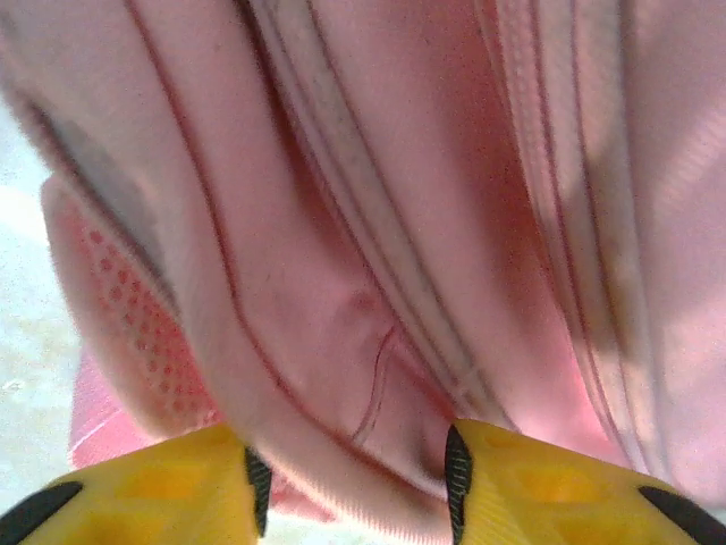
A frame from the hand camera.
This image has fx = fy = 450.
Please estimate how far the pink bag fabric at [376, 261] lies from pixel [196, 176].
36 millimeters
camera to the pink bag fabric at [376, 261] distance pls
86 millimeters
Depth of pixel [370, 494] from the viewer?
83 millimeters
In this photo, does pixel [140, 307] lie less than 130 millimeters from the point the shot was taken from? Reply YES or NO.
YES
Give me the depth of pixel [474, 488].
73 millimeters
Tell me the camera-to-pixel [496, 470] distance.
69 millimeters
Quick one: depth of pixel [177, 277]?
71 millimeters
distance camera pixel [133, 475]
68 millimeters
